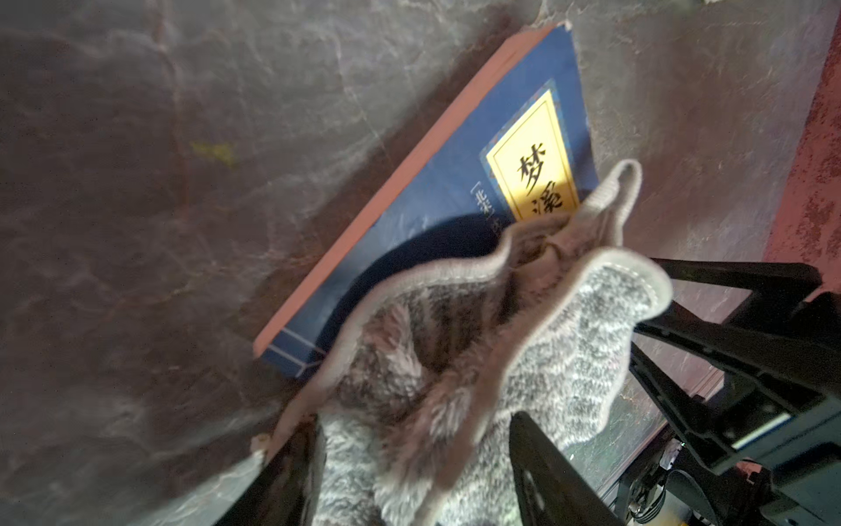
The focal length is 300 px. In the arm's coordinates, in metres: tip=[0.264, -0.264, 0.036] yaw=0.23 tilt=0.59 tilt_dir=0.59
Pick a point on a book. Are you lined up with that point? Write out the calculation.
Book: at (497, 167)
Going straight down, the gripper lands at: (383, 384)
Offset right in the image ≈ 0.035 m
Offset up in the image ≈ 0.076 m
Image right, in the arm's axes = (cos(yaw), sin(yaw)) = (cos(0.23), sin(0.23)) = (0.974, 0.228)
Image up, in the arm's axes = (-sin(yaw), cos(yaw)) = (-0.228, 0.974)
Move = offset right * image right + offset up * image up = 0.035 * (0.974, 0.228) + 0.076 * (-0.228, 0.974) = (0.017, 0.082) m
Goal = tip + move = (0.264, -0.264) + (0.017, 0.082) = (0.281, -0.182) m
Length of the move = sqrt(0.017^2 + 0.082^2) = 0.084 m
Lined up (within 0.02 m)? 0.084 >= 0.02, so no
